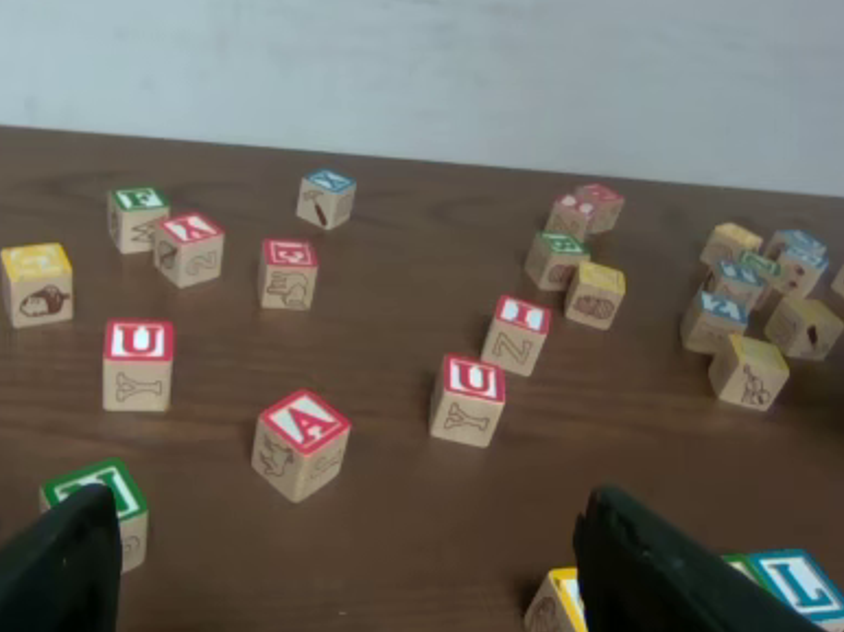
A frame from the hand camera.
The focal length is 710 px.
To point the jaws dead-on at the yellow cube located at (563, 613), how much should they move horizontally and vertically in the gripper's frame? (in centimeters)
right by 7.8, down by 14.4

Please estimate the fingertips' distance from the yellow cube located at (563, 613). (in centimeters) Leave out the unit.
19.1

